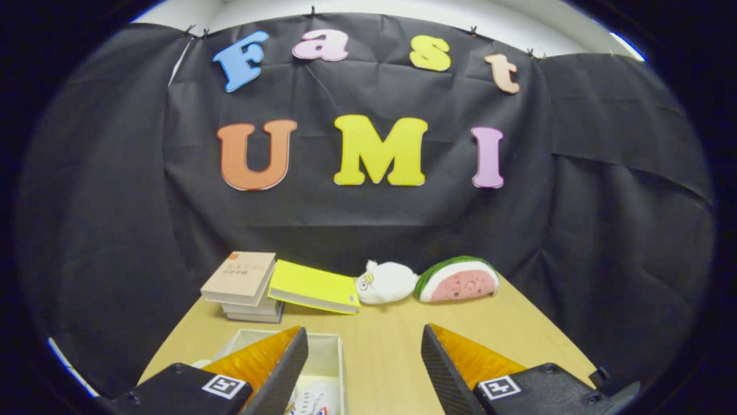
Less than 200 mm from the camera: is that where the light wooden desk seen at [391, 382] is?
No

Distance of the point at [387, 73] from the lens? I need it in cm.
79.1 cm

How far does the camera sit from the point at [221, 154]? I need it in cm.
77.6 cm

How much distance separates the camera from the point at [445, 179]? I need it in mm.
899 mm

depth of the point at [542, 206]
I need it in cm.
94.6 cm

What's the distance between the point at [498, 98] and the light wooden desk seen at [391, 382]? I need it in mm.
1240 mm

